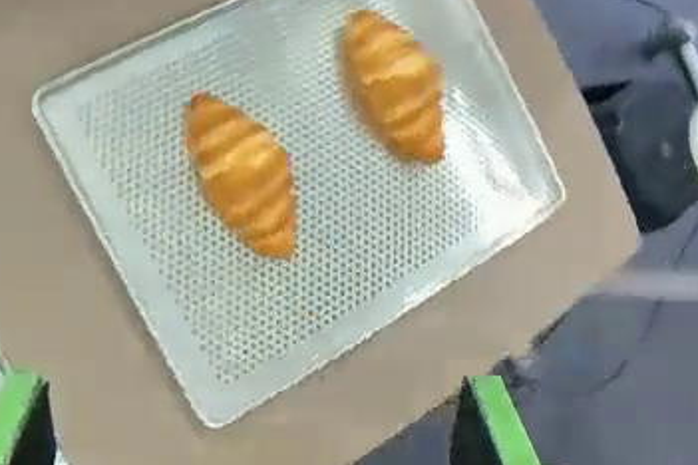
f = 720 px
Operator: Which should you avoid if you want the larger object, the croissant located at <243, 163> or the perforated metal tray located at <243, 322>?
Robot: The croissant
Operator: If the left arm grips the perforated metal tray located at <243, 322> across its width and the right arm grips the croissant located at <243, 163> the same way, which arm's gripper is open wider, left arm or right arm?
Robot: Left arm
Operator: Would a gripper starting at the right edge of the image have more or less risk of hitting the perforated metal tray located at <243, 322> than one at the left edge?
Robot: Less
